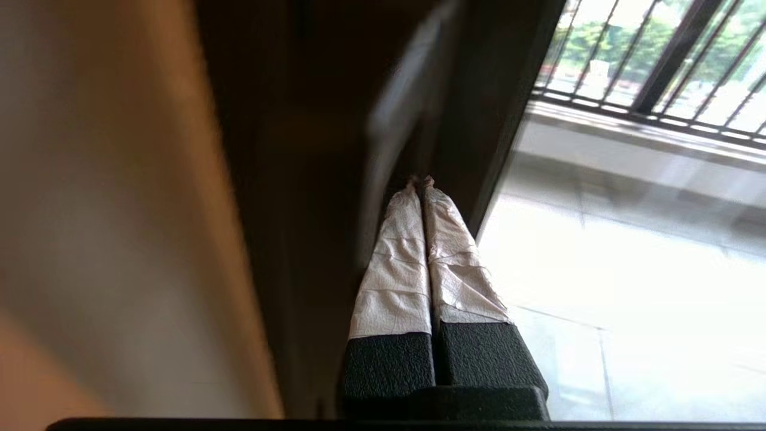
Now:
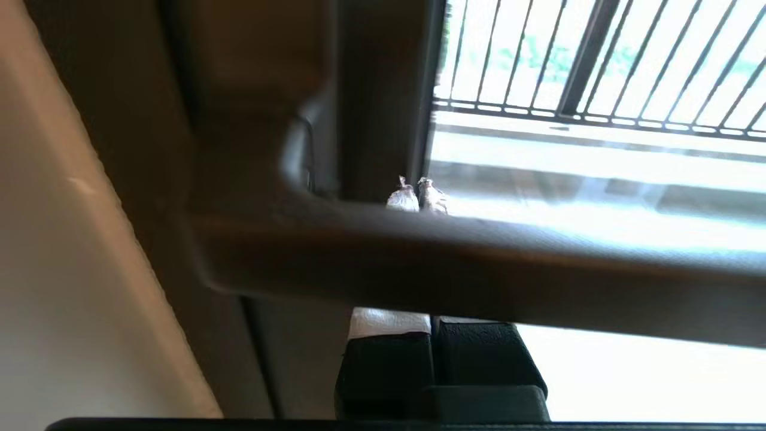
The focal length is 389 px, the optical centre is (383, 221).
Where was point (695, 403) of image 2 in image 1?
out of view
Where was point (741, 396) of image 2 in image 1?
out of view
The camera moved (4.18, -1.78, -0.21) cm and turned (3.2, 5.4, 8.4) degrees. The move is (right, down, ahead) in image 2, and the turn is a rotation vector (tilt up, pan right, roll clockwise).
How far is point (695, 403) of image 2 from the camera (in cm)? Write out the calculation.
Match in image 1: out of view, so can't triangulate
Depth by eye: about 116.5 cm
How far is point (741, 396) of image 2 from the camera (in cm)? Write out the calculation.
Match in image 1: out of view, so can't triangulate
Depth by eye: about 119.9 cm
